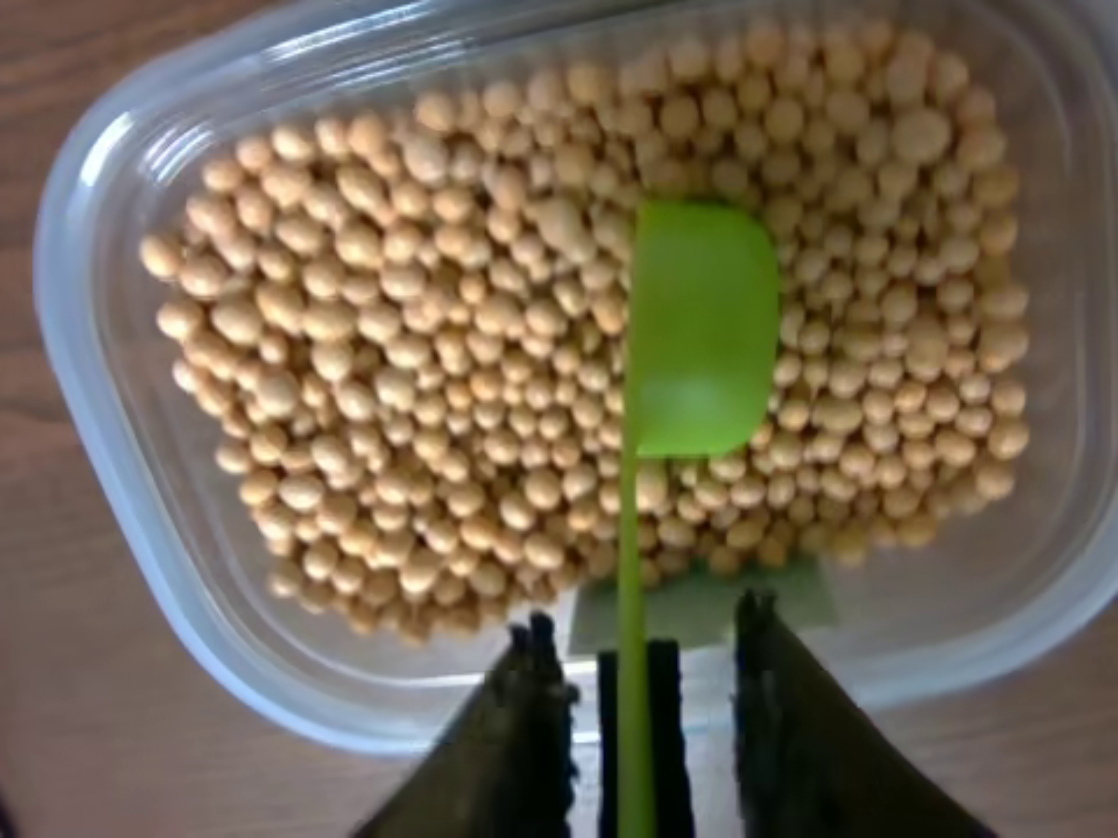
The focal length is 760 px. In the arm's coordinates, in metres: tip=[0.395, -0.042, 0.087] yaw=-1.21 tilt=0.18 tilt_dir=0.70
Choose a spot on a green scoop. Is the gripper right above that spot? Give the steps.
Green scoop: pixel (699, 327)
Where the gripper would land: (643, 534)
Offset right in the picture: about 0.009 m
Offset up in the picture: about 0.040 m
Picture right, in the arm's axes = (cos(yaw), sin(yaw)) = (cos(-1.21), sin(-1.21)) = (0.353, -0.936)
Picture up, in the arm's axes = (-sin(yaw), cos(yaw)) = (0.936, 0.353)
Move = offset right * picture right + offset up * picture up = 0.009 * (0.353, -0.936) + 0.040 * (0.936, 0.353) = (0.041, 0.006) m
Target = tip + move = (0.395, -0.042) + (0.041, 0.006) = (0.436, -0.036) m
Distance to move = sqrt(0.041^2 + 0.006^2) = 0.041 m
Lined up (within 0.02 m)? 0.041 >= 0.02, so no
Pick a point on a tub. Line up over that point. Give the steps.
Tub: pixel (98, 210)
Where the gripper would land: (643, 534)
Offset right in the picture: about -0.078 m
Offset up in the picture: about 0.058 m
Picture right, in the arm's axes = (cos(yaw), sin(yaw)) = (cos(-1.21), sin(-1.21)) = (0.353, -0.936)
Picture up, in the arm's axes = (-sin(yaw), cos(yaw)) = (0.936, 0.353)
Move = offset right * picture right + offset up * picture up = -0.078 * (0.353, -0.936) + 0.058 * (0.936, 0.353) = (0.027, 0.093) m
Target = tip + move = (0.395, -0.042) + (0.027, 0.093) = (0.422, 0.051) m
Distance to move = sqrt(0.027^2 + 0.093^2) = 0.097 m
Lined up before the move (within 0.02 m)? 0.097 >= 0.02, so no
